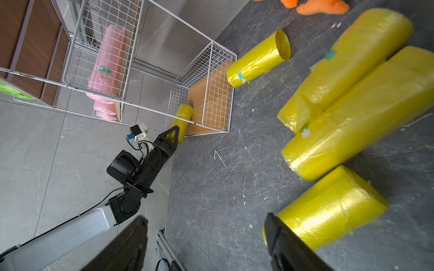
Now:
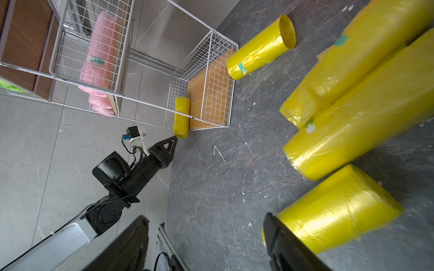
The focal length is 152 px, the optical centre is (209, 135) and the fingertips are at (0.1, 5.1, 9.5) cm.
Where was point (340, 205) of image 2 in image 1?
[334, 203]
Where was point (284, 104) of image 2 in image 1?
[281, 111]
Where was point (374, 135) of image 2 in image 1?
[362, 139]
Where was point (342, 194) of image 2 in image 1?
[335, 192]
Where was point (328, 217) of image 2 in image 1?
[324, 214]
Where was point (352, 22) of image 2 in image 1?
[340, 38]
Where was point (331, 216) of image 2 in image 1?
[326, 213]
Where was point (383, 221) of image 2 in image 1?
[372, 216]
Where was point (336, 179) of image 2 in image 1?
[330, 179]
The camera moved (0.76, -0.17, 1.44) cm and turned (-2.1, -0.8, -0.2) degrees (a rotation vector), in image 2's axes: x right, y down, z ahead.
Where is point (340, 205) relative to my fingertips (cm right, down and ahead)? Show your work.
In image 1: (334, 203)
Lens distortion: small
Corrected for the turn = (334, 203) rotated by (2.1, 0.8, 0.2) degrees = (335, 198)
Shift in y = 198 - 205 = -7 px, too small to triangulate
Depth: about 14.2 cm
Right of the camera: about 12.3 cm
Down from the camera: about 6.1 cm
From the fingertips = (right, down, depth) - fingertips = (12.3, 6.1, 14.2) - (0.1, 5.1, 9.5) = (12.2, 1.0, 4.7) cm
Between the fingers? no
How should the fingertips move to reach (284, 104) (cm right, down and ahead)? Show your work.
In image 1: (281, 111)
Lens distortion: small
Corrected for the turn = (281, 111) rotated by (2.1, 0.8, 0.2) degrees = (284, 105)
Shift in y = 105 - 104 = 1 px, too small to triangulate
Depth: about 20.2 cm
Right of the camera: about 10.0 cm
Down from the camera: about -3.9 cm
From the fingertips = (right, down, depth) - fingertips = (10.0, -3.9, 20.2) - (0.1, 5.1, 9.5) = (9.9, -9.0, 10.7) cm
Between the fingers? no
